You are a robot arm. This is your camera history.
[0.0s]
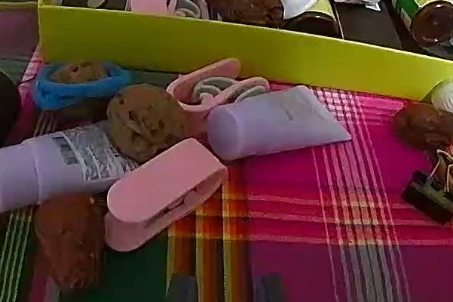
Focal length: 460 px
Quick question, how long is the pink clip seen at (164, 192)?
47 mm.
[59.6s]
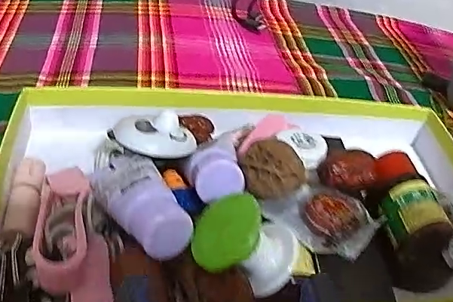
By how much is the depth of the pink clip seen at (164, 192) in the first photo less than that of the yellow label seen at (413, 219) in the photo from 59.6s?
54 mm.
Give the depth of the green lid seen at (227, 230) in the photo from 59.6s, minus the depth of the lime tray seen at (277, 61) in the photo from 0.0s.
-43 mm.
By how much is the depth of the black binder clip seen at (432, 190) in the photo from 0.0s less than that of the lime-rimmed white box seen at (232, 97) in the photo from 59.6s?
84 mm.
